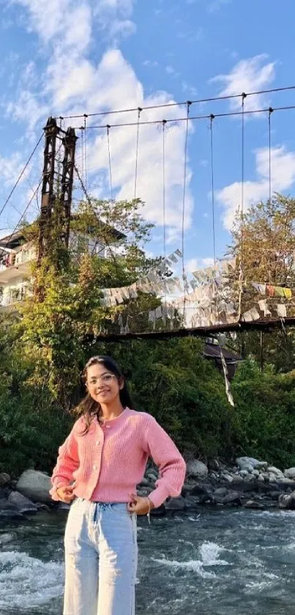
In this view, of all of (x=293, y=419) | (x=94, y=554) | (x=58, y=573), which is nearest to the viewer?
(x=94, y=554)

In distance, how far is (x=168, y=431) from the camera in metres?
13.8

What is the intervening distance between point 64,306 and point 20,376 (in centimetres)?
195

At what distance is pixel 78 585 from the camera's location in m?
1.95

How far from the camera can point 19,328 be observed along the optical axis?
14172 millimetres

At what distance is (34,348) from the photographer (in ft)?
44.8

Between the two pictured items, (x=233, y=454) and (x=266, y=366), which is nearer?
(x=233, y=454)

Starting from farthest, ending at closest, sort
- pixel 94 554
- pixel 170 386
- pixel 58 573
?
pixel 170 386
pixel 58 573
pixel 94 554

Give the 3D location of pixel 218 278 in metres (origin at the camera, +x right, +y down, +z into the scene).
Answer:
(1.35, -0.56, 10.44)

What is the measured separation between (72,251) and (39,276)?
173cm

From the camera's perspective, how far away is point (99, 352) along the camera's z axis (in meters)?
14.0

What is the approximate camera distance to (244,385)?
58.1 ft

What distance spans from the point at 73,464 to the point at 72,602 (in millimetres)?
490

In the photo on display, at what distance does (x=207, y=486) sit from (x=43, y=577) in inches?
283

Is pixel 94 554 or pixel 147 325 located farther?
pixel 147 325

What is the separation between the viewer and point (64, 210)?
15.1m

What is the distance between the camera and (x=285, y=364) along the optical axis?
24000 millimetres

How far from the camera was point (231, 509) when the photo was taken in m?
10.7

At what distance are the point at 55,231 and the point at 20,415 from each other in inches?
210

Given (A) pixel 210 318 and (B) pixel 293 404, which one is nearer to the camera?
(A) pixel 210 318

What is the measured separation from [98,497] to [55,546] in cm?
563

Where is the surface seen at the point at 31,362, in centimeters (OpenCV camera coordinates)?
(-283, 134, 1339)

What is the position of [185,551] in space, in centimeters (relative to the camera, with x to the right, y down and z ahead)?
(49, 314, 707)
